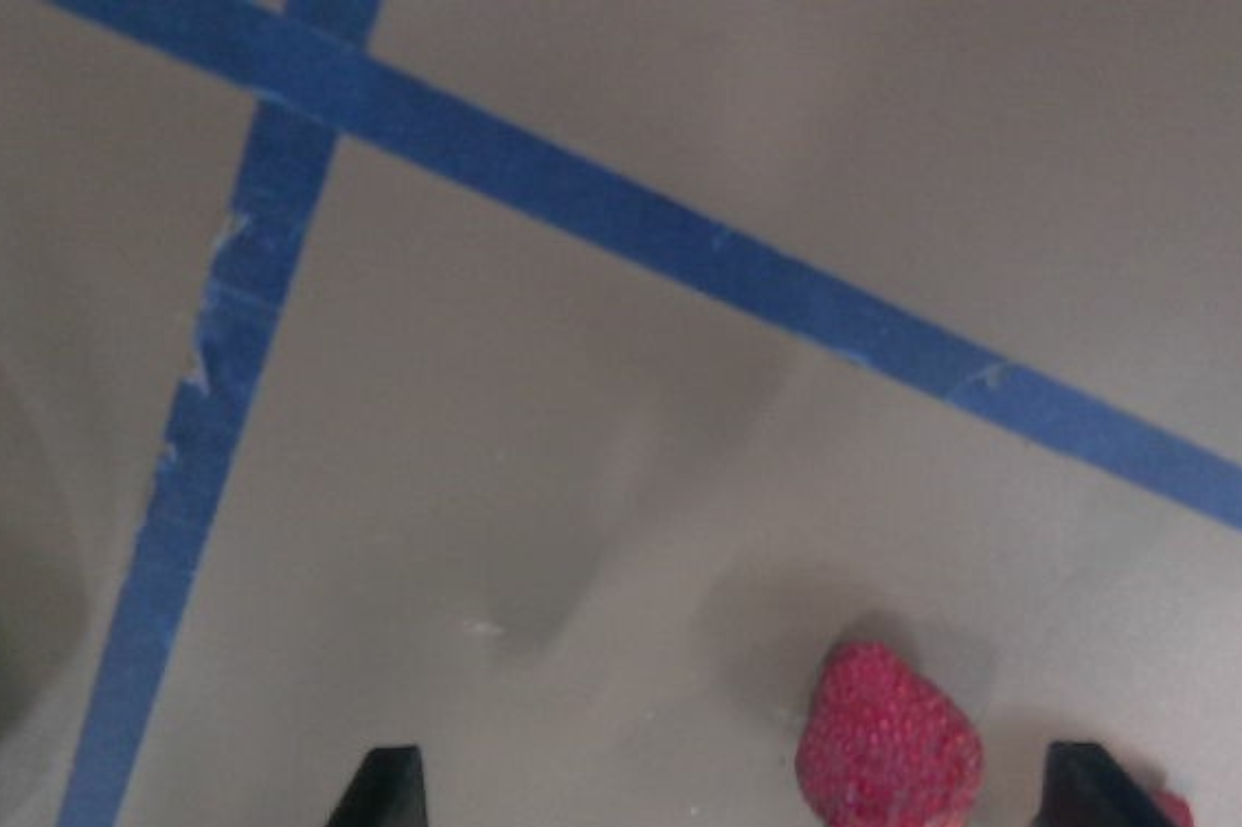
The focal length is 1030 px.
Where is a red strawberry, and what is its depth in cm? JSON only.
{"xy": [889, 757], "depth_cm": 16.8}
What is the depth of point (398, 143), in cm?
12.5
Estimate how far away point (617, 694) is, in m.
0.182
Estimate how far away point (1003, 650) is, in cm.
18.5
